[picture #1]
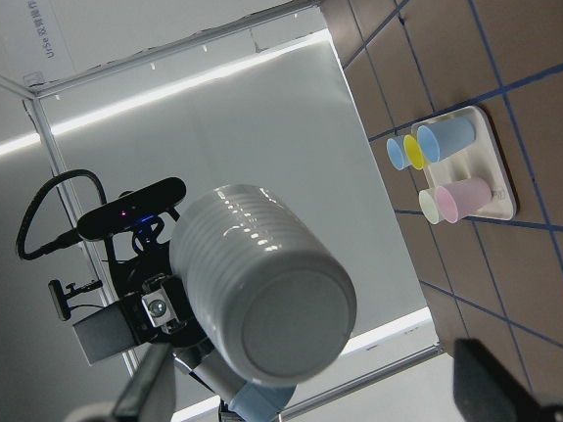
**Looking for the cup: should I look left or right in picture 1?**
right

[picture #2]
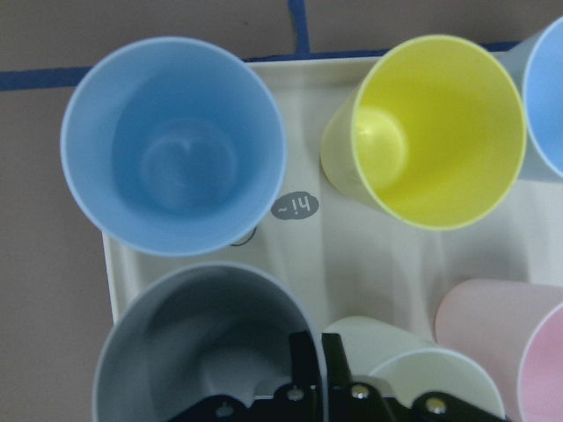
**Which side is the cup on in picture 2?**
left

